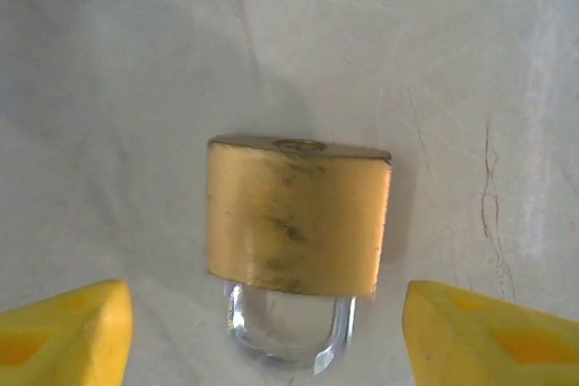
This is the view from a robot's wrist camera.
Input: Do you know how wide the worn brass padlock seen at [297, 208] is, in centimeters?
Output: 4.6 cm
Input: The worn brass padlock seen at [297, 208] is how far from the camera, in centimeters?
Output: 11.1 cm
